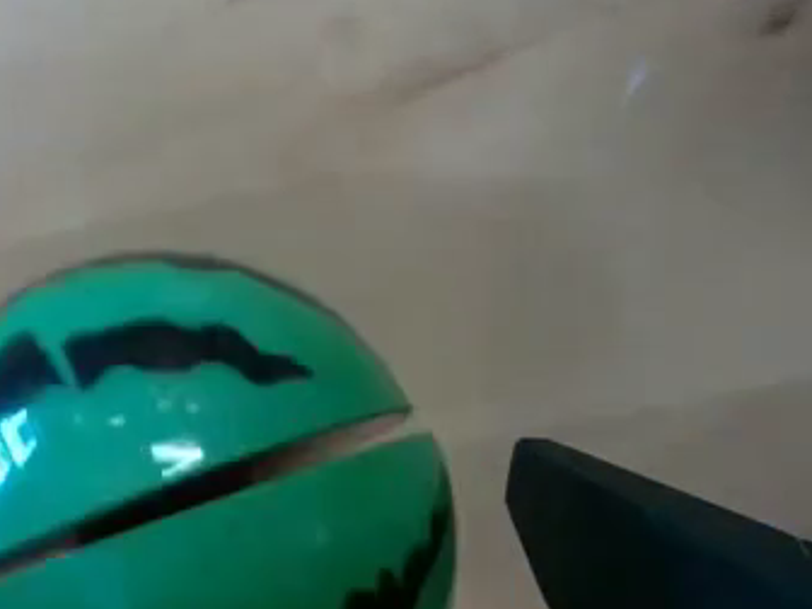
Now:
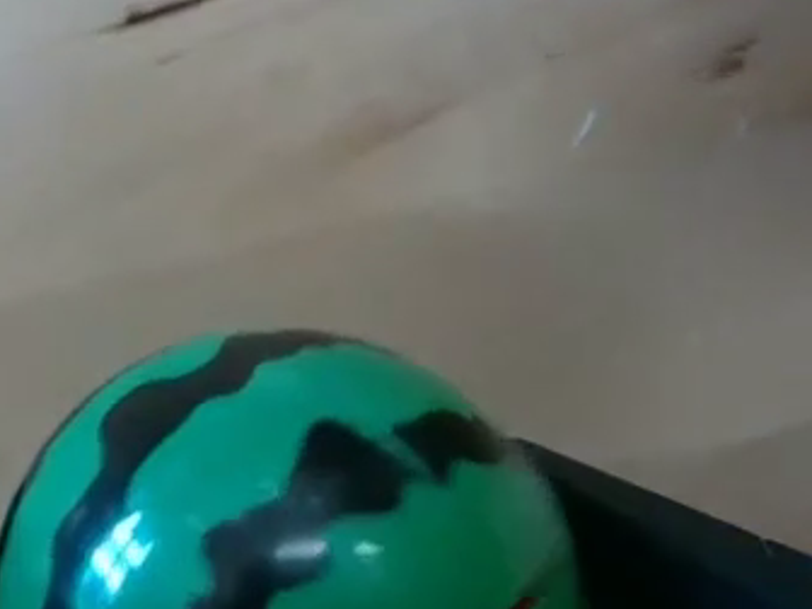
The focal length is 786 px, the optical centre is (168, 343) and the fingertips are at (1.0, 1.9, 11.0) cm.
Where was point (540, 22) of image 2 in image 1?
out of view
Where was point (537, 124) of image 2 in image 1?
[587, 76]
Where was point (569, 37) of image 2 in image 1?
out of view
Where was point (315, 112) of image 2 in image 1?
[373, 57]
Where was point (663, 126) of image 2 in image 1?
[710, 81]
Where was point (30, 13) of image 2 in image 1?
out of view
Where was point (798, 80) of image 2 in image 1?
out of view
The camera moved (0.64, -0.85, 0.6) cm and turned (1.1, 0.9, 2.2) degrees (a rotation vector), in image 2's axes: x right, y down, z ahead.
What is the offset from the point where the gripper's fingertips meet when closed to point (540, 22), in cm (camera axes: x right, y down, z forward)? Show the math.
Match in image 1: out of view, so can't triangulate
Estimated depth ≈ 10.7 cm
Right of the camera = (x - centre x) * depth / focal length = (540 - 168) * 10.7 / 786 = 5.1 cm
Down from the camera = (y - centre y) * depth / focal length = (22 - 343) * 10.7 / 786 = -4.4 cm
Offset = (right, down, depth) - fingertips = (5.1, -4.4, 10.7) - (1.0, 1.9, 11.0) = (4.1, -6.3, -0.3) cm
Is that point where the fingertips would close? no
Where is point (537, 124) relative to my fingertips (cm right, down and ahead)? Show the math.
Match in image 1: (587, 76)
Lens distortion: small
With the camera's turn undone = (587, 76) rotated by (-1.1, -0.9, -2.2) degrees = (559, 79)
Shift in y = 79 - 124 = -45 px
Pixels from centre = 79 - 343 = -264 px
Depth = (focal length * move down - pixels from centre * move ahead) / shift = (786 * (-0.85) - (-264) * 0.6) / (-45) = (-668.1 - (-158.4)) / (-45) = -509.7 / (-45) = 11.3 cm
Right of the camera = (x - centre x) * depth / focal length = (537 - 168) * 11.3 / 786 = 5.3 cm
Down from the camera = (y - centre y) * depth / focal length = (124 - 343) * 11.3 / 786 = -3.1 cm
Offset = (right, down, depth) - fingertips = (5.3, -3.1, 11.3) - (1.0, 1.9, 11.0) = (4.3, -5.0, 0.3) cm
Is that point where the fingertips would close? no
